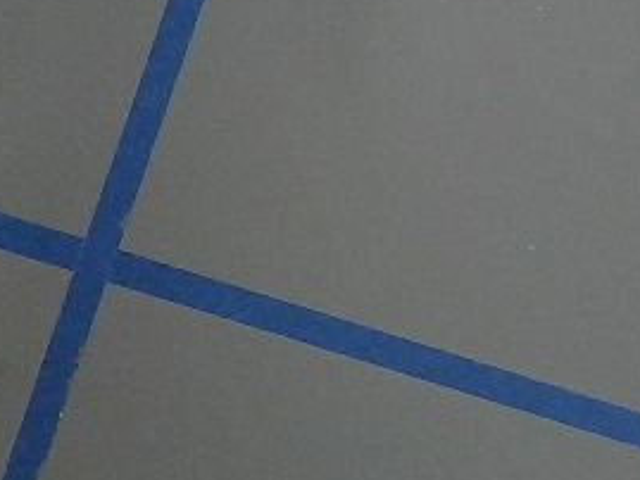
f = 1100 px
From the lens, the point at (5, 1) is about 13.2 inches away.
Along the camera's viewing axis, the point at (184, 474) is 13.2 inches out.
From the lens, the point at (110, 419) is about 13.3 inches away.
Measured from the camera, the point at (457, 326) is 13.0 inches away.
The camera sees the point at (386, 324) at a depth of 13.0 inches.
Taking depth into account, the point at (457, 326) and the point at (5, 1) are 6.4 inches apart.
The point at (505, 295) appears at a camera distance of 12.9 inches.
